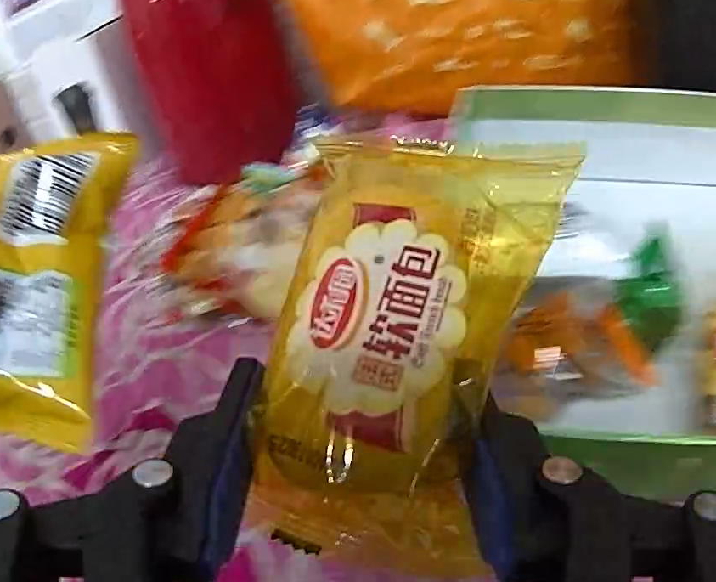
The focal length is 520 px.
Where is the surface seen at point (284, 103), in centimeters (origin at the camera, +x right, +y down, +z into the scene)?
(-6.1, -15.4, 41.0)

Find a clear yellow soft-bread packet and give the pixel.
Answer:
(386, 317)

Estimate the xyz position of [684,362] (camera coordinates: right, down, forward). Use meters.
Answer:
(0.156, 0.038, 0.215)

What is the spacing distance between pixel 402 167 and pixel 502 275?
0.113ft

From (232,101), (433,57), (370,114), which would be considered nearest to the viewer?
(433,57)

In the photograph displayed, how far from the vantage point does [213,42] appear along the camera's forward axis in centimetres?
35.4

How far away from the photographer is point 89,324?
5.56 inches

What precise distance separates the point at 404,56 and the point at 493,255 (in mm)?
287

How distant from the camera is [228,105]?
0.388 meters

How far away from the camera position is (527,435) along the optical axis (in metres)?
0.090

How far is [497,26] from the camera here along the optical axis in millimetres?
334

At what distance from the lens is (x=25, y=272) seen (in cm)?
13.1

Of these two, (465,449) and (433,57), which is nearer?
(465,449)

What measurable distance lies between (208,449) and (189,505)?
0.043 ft

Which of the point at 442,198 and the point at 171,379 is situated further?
the point at 171,379

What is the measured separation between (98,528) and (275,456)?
41mm

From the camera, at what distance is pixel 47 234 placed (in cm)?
14.0

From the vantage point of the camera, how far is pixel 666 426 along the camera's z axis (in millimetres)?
198
